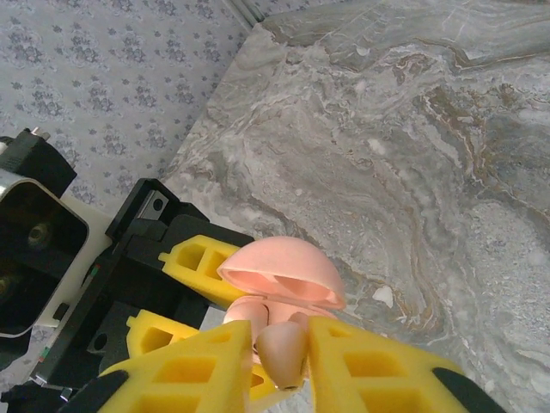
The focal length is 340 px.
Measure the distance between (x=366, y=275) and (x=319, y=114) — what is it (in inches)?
9.95

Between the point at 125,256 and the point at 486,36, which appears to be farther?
the point at 486,36

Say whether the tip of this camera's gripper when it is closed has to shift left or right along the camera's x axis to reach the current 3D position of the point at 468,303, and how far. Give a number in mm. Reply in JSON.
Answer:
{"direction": "right", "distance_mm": 160}

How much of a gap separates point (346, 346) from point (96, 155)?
0.69 metres

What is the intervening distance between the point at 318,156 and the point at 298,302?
35.8cm

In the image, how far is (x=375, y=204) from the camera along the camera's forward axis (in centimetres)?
37.1

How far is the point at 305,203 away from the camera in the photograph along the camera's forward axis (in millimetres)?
432

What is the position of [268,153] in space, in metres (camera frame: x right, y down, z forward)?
(-0.013, -0.081, 0.517)

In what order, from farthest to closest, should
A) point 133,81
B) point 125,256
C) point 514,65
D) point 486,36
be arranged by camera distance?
point 133,81, point 486,36, point 514,65, point 125,256

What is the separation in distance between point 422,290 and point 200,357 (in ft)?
0.93

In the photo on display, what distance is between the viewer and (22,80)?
53.7cm

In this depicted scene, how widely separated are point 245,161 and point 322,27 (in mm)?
272

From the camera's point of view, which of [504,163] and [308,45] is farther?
[308,45]

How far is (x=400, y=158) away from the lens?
37.7 cm

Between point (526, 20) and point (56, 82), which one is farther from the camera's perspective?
point (56, 82)

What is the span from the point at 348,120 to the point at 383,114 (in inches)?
1.91

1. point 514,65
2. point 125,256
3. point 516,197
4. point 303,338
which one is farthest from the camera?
point 514,65

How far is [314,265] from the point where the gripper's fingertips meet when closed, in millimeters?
24

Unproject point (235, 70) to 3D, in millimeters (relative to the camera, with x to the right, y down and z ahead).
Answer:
(-85, -280, 693)

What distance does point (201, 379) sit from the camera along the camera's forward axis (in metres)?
0.07

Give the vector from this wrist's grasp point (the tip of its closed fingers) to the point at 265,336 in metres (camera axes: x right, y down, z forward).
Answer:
(-0.004, -0.001, -0.005)

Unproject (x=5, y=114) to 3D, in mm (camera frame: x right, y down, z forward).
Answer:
(-437, -147, 536)

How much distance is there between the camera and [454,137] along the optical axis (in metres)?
0.35

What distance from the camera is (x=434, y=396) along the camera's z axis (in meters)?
0.06

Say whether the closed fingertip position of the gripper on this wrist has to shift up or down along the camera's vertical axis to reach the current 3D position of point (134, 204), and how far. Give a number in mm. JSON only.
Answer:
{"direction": "up", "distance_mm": 36}

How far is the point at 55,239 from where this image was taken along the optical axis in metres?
0.11

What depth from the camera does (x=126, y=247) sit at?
145mm
